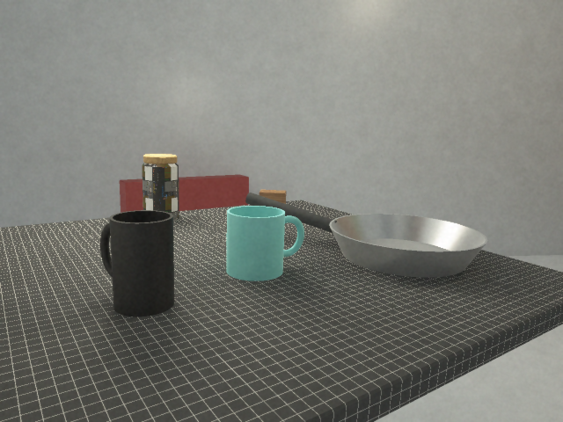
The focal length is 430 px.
(1) From this vantage point, how far off is the jar seen at (161,184)?
A. 55 cm
B. 83 cm
Solution: B
(2) distance camera the pan seen at (394,236)
A. 52 cm
B. 79 cm
Solution: B
(3) What depth does the camera see the spot at (62,370) at?
A. 35 cm
B. 17 cm
Solution: A
(4) how far the mug seen at (259,242) from the spot at (212,162)
A. 232 cm
B. 762 cm
C. 420 cm
D. 1382 cm
Solution: A
